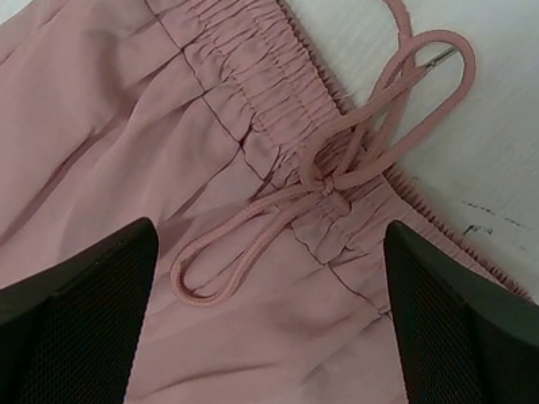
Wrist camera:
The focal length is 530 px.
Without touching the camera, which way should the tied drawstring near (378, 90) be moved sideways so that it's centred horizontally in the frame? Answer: left
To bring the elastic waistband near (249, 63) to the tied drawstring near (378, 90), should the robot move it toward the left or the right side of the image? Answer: right
